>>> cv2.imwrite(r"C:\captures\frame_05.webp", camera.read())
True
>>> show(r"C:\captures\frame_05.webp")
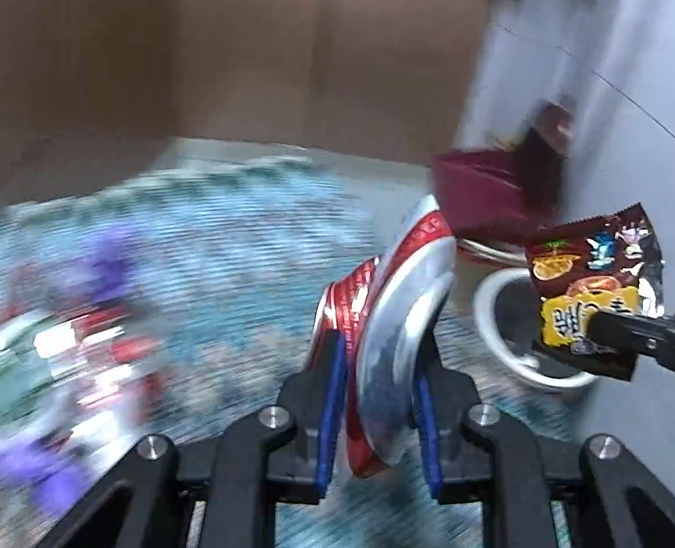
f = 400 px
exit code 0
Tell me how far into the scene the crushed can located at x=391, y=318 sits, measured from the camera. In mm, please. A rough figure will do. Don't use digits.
ninety-eight millimetres
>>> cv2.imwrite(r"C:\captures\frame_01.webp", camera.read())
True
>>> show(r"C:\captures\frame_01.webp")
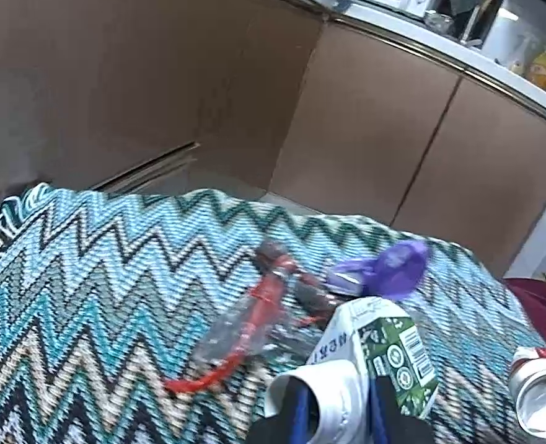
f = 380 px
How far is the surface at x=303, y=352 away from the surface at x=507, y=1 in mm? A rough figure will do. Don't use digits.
one thousand seven hundred forty-four millimetres
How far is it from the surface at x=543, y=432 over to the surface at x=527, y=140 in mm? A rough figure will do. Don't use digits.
one thousand one hundred fourteen millimetres
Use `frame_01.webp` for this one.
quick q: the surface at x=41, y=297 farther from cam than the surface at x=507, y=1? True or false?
false
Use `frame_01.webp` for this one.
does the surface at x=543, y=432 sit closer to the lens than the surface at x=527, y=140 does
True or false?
true
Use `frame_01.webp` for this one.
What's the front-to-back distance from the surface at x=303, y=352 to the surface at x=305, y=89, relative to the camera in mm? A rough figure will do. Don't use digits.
nine hundred twenty-seven millimetres
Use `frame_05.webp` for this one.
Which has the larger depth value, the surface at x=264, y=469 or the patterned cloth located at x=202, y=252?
the patterned cloth located at x=202, y=252
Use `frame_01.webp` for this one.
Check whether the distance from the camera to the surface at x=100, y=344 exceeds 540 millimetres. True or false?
false
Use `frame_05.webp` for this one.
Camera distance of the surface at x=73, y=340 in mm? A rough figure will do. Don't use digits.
two hundred twenty-eight millimetres
